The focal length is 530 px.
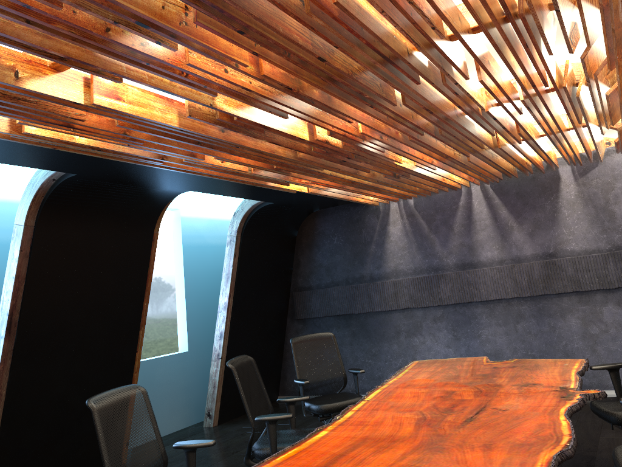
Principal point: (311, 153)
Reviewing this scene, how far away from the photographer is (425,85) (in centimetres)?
389

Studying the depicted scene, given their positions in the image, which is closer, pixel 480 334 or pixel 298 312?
pixel 480 334

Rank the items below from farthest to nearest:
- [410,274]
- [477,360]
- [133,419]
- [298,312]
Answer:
[298,312] → [410,274] → [477,360] → [133,419]

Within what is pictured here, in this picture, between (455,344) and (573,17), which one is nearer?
(573,17)

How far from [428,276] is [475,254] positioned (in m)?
0.79

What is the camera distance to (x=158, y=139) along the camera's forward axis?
4063 mm

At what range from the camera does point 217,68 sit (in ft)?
9.97

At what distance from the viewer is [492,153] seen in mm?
6314

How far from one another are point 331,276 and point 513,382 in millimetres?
4937

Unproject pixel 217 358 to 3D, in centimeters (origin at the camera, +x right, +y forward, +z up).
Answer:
(-138, 784, -301)

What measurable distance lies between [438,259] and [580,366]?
361 cm

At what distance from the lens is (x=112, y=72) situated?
111 inches

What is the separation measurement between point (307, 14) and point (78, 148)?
233cm

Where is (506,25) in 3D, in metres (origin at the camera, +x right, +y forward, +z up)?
(1.12, 3.06, 0.74)

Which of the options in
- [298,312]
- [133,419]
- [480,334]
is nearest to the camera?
[133,419]

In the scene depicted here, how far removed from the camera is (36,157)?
4458 mm

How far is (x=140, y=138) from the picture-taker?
390 centimetres

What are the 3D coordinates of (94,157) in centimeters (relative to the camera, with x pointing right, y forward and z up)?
(-189, 465, -4)

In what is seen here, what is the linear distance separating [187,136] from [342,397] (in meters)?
3.40

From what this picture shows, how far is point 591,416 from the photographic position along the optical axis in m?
5.90

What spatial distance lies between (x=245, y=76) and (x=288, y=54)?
17.9 inches

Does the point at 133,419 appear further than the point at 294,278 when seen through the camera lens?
No

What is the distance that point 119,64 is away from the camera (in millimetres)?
2866
